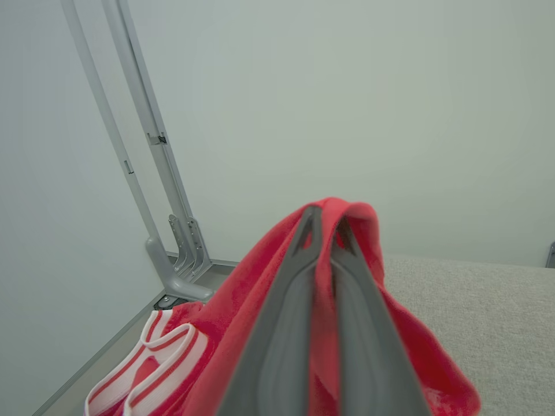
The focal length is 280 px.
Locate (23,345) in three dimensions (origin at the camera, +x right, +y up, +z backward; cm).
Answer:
(-48.1, -26.2, -57.9)

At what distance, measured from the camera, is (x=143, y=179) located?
0.852 metres

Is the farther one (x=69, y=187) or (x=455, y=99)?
(x=69, y=187)

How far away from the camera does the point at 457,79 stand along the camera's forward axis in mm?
482

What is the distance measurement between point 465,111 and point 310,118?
1.058 feet

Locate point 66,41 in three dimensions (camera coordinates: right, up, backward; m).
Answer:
(-0.443, 0.352, -0.618)

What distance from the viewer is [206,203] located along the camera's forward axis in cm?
89.8

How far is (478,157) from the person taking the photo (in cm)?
52.5

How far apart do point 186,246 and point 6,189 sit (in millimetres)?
515

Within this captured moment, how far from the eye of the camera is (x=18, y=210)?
0.565 m

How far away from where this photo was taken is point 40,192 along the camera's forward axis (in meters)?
0.597

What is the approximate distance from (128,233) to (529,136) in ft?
3.086

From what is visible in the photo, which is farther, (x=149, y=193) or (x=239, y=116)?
(x=149, y=193)

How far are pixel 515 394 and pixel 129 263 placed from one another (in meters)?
0.820

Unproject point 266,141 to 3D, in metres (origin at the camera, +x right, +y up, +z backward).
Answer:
(-0.025, 0.168, -0.715)

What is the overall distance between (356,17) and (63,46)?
1.989ft

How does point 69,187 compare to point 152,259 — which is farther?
point 152,259

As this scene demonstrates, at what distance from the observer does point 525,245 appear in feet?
1.837

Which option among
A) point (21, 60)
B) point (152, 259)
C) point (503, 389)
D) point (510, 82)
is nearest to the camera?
point (503, 389)

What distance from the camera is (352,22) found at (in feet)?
1.693

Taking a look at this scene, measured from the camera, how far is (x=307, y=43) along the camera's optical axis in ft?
1.865

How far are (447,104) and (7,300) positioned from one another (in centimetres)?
90.4

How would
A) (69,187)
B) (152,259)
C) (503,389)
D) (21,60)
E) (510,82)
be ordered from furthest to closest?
(152,259), (69,187), (21,60), (510,82), (503,389)
